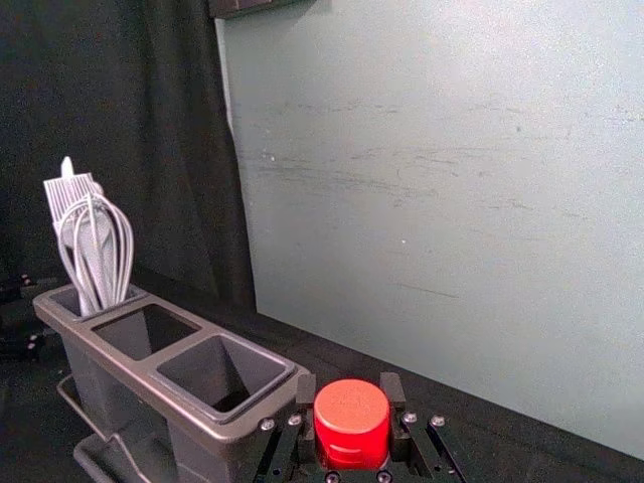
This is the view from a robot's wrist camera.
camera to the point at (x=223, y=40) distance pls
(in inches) 33.8
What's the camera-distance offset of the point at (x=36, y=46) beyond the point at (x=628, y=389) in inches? 4.1
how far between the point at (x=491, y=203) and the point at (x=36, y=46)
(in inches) 32.6
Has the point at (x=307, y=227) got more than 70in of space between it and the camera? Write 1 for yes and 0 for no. 0
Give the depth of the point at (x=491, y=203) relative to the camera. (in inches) 24.9
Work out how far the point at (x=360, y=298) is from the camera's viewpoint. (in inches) 33.5
